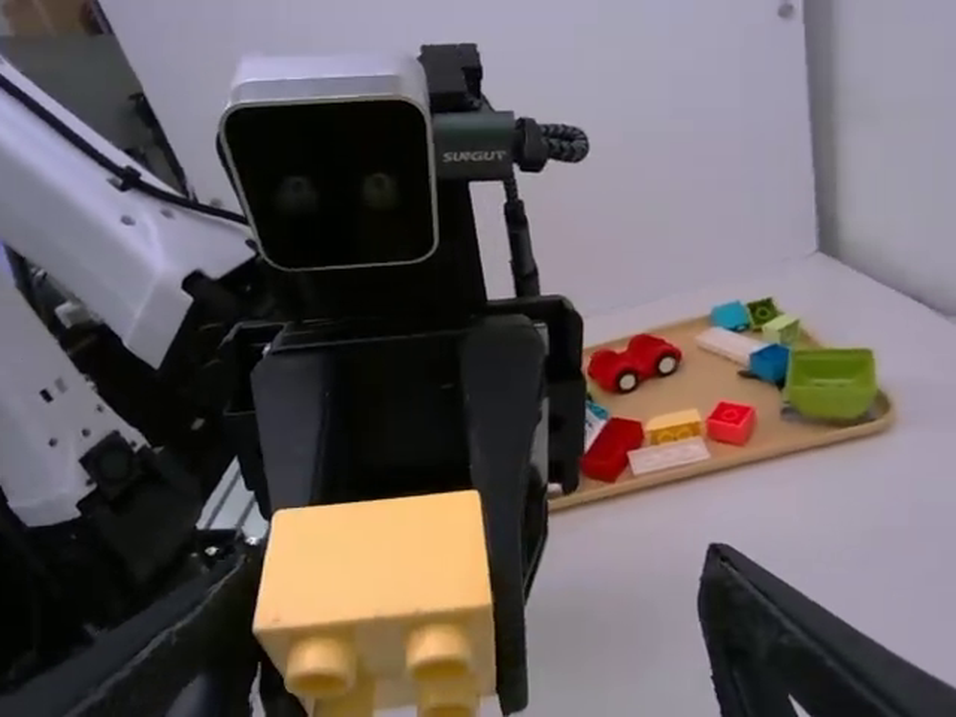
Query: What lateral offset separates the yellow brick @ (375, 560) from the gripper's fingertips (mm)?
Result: 16 mm left.
